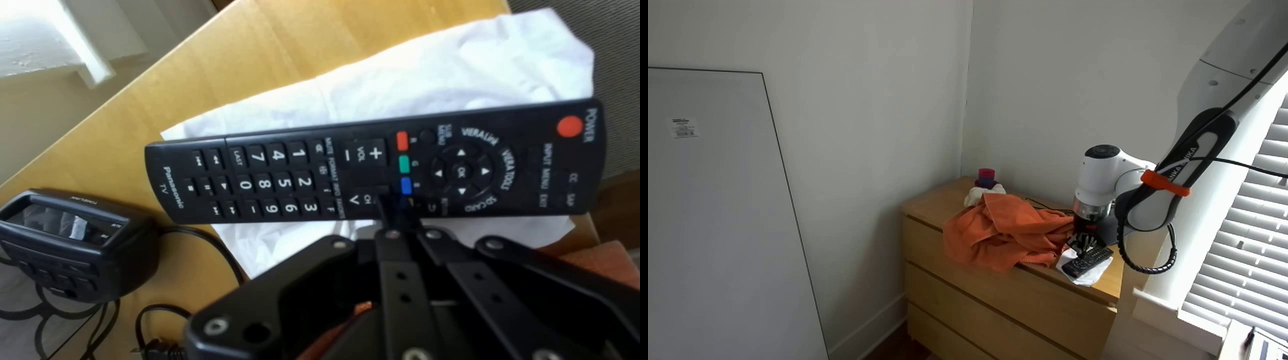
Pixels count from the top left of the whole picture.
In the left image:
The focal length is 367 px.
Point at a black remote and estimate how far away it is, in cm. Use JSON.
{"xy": [373, 165], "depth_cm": 16.6}
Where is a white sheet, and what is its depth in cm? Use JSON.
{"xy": [400, 87], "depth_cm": 16.7}
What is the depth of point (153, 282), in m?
0.279
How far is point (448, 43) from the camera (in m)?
0.155
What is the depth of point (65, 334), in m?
0.280
